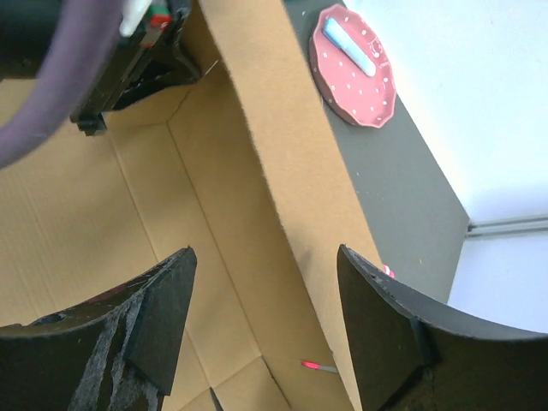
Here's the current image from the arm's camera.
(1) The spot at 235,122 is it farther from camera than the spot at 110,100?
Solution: yep
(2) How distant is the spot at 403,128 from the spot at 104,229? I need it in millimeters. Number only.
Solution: 540
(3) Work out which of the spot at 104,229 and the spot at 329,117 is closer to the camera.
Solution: spot at 104,229
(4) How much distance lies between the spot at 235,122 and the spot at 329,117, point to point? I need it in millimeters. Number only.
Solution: 276
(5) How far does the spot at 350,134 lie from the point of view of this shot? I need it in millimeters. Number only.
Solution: 512
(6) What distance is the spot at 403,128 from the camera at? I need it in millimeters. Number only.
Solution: 621
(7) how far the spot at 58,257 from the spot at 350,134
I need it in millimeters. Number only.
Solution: 410
